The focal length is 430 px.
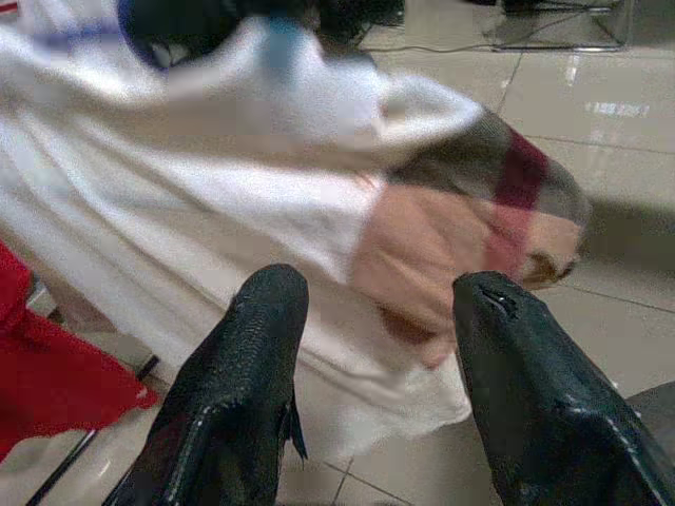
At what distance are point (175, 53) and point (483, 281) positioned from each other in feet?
0.468

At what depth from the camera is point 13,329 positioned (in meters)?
0.536

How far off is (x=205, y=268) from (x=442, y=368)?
0.134 m

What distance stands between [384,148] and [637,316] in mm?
947

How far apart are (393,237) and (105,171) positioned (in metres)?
0.155

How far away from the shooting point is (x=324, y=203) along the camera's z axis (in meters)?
0.183

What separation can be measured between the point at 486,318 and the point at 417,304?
0.113 metres

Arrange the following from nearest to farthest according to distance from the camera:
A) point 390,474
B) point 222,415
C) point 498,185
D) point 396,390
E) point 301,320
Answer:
point 222,415 → point 301,320 → point 498,185 → point 396,390 → point 390,474

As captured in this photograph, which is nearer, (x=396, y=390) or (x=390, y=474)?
(x=396, y=390)

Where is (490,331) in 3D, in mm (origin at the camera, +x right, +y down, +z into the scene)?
(27, 14, 78)

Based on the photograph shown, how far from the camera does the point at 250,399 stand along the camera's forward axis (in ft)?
0.198

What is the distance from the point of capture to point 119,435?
967 millimetres

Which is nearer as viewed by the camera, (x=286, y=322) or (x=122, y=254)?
(x=286, y=322)

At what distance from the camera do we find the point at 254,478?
0.064 metres

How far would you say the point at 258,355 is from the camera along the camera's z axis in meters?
0.066

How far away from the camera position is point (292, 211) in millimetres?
187

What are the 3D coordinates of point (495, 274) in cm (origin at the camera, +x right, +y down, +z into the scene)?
(3.4, 0.4, 9.3)

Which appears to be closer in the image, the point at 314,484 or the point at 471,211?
the point at 471,211

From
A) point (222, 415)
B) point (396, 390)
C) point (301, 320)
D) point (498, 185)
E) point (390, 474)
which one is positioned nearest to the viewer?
point (222, 415)

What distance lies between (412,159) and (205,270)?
125 millimetres

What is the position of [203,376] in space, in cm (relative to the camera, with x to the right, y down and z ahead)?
(-2.1, 1.8, 6.3)

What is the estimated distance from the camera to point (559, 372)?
6.3 centimetres

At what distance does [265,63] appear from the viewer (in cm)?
15.1
